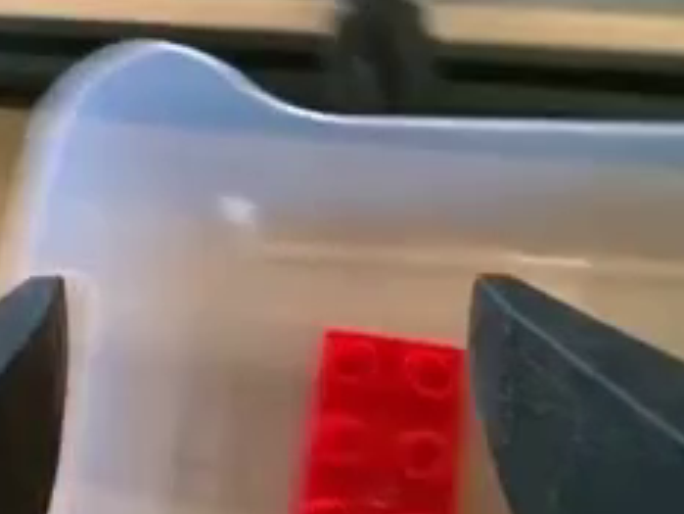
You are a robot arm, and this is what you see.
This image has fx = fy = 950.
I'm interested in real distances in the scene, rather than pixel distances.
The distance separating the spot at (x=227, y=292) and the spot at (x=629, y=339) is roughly 6 inches.
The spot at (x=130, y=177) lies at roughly 8 inches from the camera.
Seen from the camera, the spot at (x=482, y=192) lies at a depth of 9 inches.
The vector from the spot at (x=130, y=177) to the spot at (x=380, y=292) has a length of 3 inches.
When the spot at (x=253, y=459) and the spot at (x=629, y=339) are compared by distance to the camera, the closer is the spot at (x=629, y=339).
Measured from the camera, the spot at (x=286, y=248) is 9 inches away.
